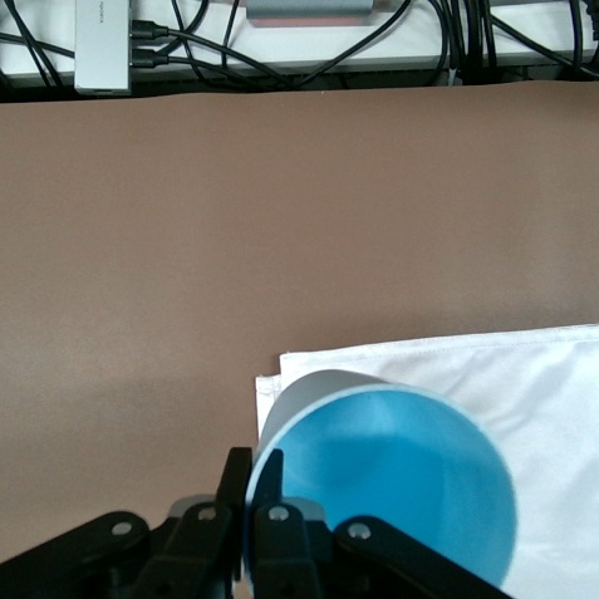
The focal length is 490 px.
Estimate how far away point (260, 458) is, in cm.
13.6
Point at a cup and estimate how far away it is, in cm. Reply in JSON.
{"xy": [396, 490], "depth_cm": 19.0}
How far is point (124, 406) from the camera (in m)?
0.33
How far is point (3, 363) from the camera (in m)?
0.33
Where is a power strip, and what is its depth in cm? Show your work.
Location: (107, 50)
Opposite edges: (74, 47), (131, 47)
Size in the image = 131 − 74 = 57 px
Physical size ≈ 4.1 cm
Depth = focal length × physical size / size in the image = 490 × 4.1 / 57 = 35.2 cm
